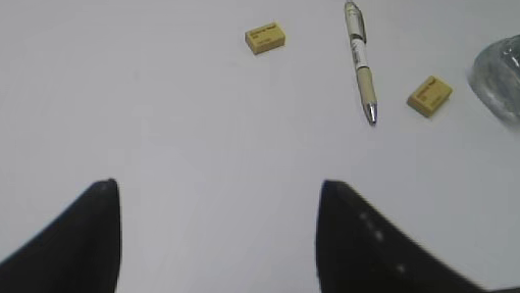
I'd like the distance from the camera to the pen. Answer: 47.9cm
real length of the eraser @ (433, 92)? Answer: 3.4cm
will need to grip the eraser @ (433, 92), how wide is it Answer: 2.2cm
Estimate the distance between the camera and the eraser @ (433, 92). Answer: 41.6cm
